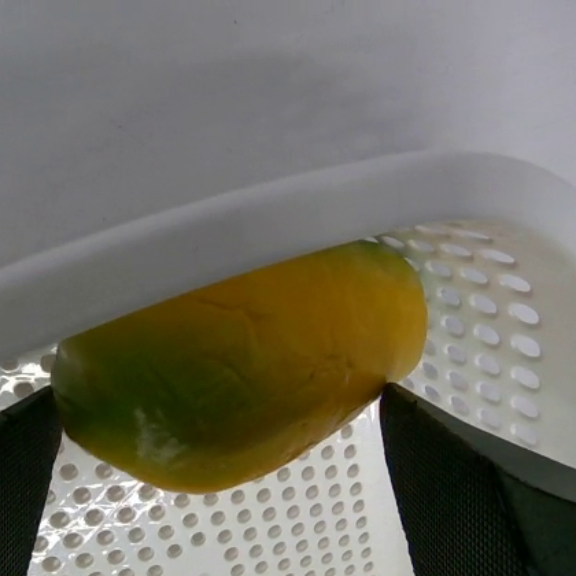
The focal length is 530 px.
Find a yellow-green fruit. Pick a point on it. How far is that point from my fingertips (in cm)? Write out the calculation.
Where the fingertips would meet: at (216, 390), depth: about 14.9 cm
Yellow-green fruit: at (203, 390), depth: about 12.1 cm
Ahead = object depth - fingertip depth = 12.1 - 14.9 = -2.8 cm
Right of the fingertips: about -0.2 cm
Down from the fingertips: about -0.3 cm
Total distance = sqrt(ahead^2 + right^2 + down^2) = sqrt((-2.8)^2 + (-0.2)^2 + (-0.3)^2) = 2.8 cm
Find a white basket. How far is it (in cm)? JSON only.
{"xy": [290, 562], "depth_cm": 25.6}
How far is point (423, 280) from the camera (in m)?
0.185
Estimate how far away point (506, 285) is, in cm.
15.5
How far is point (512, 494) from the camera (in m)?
0.081
